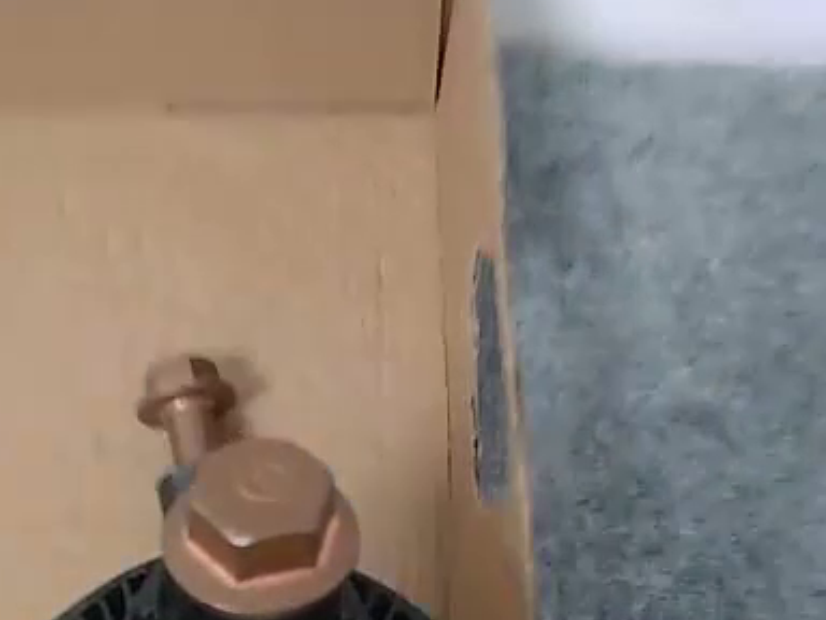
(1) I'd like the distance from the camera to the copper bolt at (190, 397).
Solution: 196 mm
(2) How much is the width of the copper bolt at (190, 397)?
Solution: 17 mm
